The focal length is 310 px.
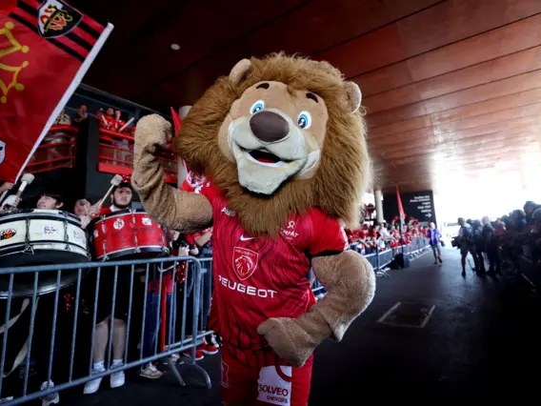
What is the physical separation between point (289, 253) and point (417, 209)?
70.6ft

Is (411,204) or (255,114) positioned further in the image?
(411,204)

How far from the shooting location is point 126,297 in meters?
2.78

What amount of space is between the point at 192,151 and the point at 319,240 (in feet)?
2.19

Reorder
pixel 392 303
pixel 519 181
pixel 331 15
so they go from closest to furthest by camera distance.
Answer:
1. pixel 331 15
2. pixel 392 303
3. pixel 519 181

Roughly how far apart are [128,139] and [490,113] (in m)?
9.04

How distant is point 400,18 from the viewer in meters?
4.31

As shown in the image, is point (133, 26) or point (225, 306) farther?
point (133, 26)

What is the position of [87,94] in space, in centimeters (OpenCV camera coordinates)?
(-474, -279, 771)

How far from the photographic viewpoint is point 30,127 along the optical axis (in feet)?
7.43

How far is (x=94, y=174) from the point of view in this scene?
5671mm

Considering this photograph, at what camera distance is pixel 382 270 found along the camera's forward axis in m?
9.82

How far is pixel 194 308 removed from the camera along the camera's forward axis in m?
2.92

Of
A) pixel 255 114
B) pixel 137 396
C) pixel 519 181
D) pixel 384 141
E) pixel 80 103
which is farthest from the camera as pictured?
pixel 519 181

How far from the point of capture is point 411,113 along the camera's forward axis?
781cm

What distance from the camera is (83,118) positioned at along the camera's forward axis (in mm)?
6052

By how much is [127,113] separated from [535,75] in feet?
31.8

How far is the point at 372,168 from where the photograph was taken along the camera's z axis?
1.55 metres

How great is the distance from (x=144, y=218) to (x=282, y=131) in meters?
1.76

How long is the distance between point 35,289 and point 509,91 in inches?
347

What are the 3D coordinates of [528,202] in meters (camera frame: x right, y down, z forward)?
(5.64, -0.01, 6.93)

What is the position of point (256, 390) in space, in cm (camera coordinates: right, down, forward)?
(-6, 74, 120)

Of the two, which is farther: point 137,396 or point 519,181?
point 519,181
